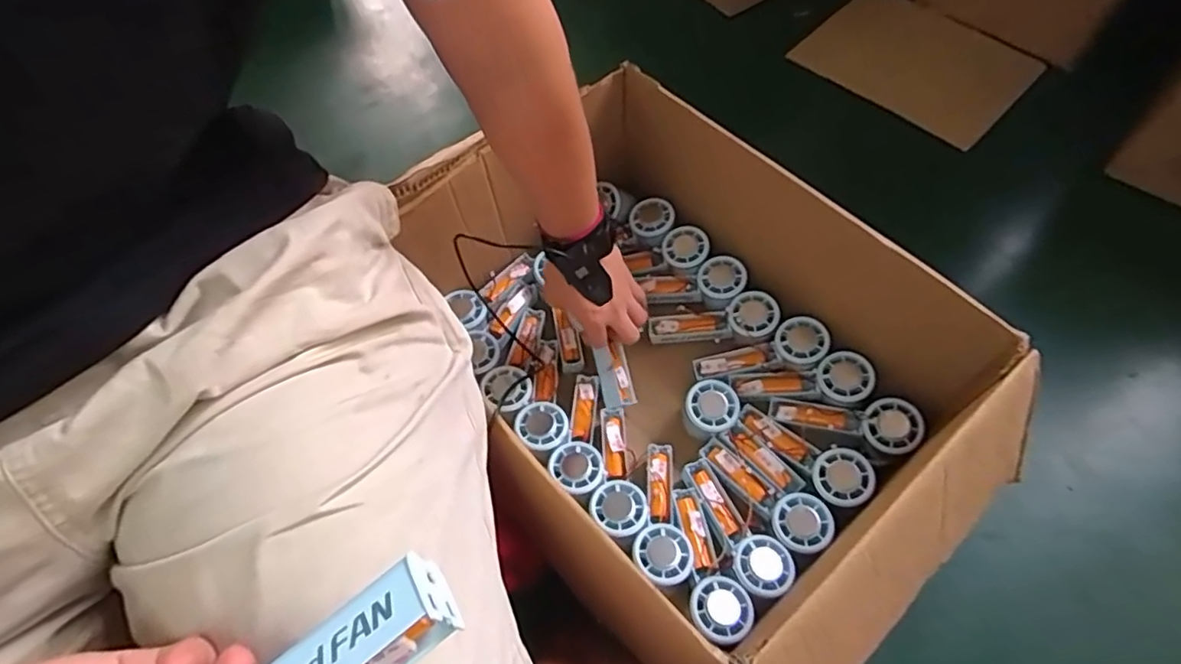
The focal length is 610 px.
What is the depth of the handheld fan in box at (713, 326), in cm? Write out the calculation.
Edge pixels: (648, 320), (780, 314)
Actual span ≈ 15.7 cm
Span in pixels = √((780 - 648)² + (320 - 314)²) = 132 px
Distance = focal length · actual span / span in pixels = 610 · 15.7 / 132 = 72.6 cm
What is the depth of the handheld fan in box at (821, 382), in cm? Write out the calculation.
Edge pixels: (730, 377), (875, 386)
Actual span ≈ 16.3 cm
Span in pixels = √((875 - 730)² + (386 - 377)²) = 145 px
Distance = focal length · actual span / span in pixels = 610 · 16.3 / 145 = 68.6 cm
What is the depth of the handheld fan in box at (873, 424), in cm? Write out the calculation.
Edge pixels: (770, 415), (922, 415)
Actual span ≈ 16.3 cm
Span in pixels = 922 - 770 = 152 px
Distance = focal length · actual span / span in pixels = 610 · 16.3 / 152 = 65.4 cm
